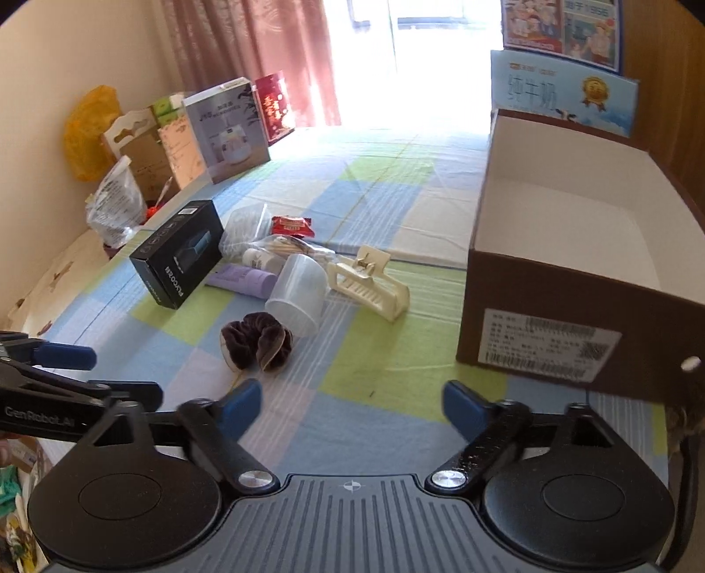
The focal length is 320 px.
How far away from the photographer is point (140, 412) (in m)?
0.076

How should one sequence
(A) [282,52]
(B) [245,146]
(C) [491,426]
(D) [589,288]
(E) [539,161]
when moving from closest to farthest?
(C) [491,426] → (D) [589,288] → (E) [539,161] → (B) [245,146] → (A) [282,52]

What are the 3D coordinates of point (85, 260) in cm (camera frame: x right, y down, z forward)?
(-116.5, -19.7, 109.5)

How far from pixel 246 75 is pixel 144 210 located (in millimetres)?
892

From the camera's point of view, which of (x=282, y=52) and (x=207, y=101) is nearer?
(x=207, y=101)

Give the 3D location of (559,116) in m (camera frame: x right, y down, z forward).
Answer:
(0.348, -0.316, 0.403)

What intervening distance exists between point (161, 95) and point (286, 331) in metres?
2.154

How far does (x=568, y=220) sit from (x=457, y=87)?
138.7 cm

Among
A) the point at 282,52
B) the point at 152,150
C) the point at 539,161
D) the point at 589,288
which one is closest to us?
the point at 589,288

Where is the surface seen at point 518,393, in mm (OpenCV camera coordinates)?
(132, 69, 230)

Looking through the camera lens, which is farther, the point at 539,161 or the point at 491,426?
the point at 539,161

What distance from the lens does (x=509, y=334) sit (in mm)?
209

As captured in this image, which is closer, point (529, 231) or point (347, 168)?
point (529, 231)

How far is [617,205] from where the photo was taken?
1.202 ft

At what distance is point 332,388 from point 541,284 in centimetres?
17.5

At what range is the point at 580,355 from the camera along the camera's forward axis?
191mm

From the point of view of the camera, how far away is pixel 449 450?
0.211m

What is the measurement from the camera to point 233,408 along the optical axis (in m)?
0.102

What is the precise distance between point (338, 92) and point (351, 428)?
1558mm

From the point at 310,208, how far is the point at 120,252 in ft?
1.214

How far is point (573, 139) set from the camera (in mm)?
338

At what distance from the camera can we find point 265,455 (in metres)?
0.226

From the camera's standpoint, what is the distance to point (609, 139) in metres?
0.308
